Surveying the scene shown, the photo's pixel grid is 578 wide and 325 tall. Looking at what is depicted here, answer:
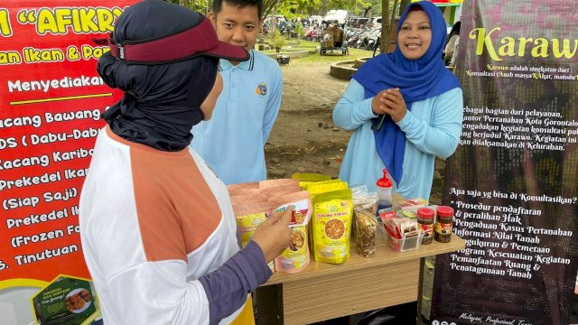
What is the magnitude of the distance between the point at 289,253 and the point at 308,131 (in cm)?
635

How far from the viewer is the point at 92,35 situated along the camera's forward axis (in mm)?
2027

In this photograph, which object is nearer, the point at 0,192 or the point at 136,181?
the point at 136,181

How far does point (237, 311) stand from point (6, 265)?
142 centimetres

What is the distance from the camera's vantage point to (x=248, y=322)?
5.06 feet

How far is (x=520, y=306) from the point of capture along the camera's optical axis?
2.71m

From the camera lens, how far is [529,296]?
2705 mm

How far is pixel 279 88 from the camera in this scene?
2430 millimetres

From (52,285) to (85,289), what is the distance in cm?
16

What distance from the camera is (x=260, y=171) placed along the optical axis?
236 centimetres

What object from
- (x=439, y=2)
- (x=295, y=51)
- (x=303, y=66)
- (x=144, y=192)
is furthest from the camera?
(x=295, y=51)

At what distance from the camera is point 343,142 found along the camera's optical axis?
7.16 m

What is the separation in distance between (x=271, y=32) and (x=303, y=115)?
42.7 feet

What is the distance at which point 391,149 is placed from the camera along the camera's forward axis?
2311mm

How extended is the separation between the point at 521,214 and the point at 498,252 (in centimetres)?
27

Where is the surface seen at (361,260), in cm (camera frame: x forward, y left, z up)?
(166, -28, -37)

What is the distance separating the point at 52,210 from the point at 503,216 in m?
2.53

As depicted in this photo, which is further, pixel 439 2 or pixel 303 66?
pixel 303 66

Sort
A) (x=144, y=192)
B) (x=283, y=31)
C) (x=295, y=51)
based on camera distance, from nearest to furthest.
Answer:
(x=144, y=192) < (x=295, y=51) < (x=283, y=31)

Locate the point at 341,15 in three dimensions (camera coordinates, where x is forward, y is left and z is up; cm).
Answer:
(3509, -426, 1182)

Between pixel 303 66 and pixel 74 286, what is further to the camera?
pixel 303 66

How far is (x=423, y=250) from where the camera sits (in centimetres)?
172

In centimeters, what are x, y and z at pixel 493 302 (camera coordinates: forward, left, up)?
(275, -129, -89)
